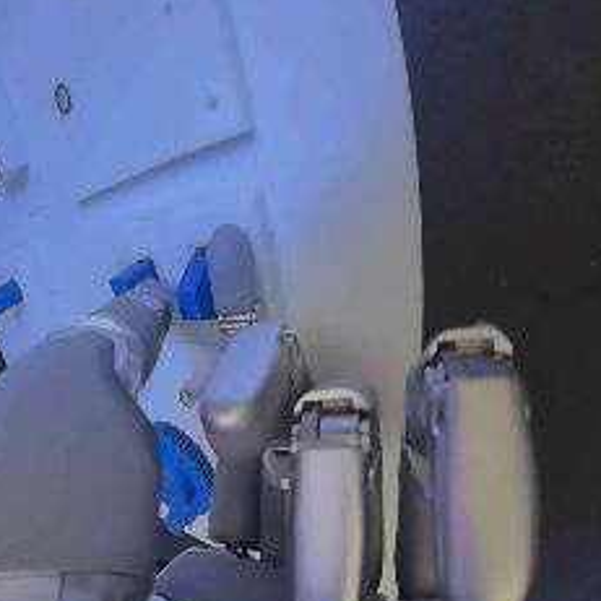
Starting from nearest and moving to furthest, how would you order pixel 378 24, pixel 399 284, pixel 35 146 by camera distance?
pixel 378 24, pixel 399 284, pixel 35 146

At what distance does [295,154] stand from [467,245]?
58 millimetres

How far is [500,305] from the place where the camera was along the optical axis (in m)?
0.11

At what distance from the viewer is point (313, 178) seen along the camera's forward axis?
11.4cm

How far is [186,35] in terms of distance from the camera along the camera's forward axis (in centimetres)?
10.6

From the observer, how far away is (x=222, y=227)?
0.12 metres

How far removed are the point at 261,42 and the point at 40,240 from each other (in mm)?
178

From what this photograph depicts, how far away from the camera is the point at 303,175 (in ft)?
0.38

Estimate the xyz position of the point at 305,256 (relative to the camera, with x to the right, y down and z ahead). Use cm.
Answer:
(0.2, -1.2, 12.5)

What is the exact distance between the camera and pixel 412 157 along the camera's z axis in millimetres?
103

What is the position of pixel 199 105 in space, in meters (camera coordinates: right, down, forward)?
(-0.032, -0.055, 0.113)

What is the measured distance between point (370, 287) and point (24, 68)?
187 millimetres

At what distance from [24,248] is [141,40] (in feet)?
0.53

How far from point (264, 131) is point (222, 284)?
4.3 centimetres

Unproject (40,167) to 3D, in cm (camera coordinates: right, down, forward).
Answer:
(-14.3, -6.6, 15.9)

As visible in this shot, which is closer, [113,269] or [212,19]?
[212,19]

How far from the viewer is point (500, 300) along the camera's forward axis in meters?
0.11

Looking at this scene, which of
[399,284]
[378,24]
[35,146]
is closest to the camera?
[378,24]

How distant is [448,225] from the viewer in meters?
0.11

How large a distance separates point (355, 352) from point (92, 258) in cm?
13.6

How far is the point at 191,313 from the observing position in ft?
0.40

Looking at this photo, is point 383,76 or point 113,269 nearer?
point 383,76

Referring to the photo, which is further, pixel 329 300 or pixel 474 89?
pixel 329 300
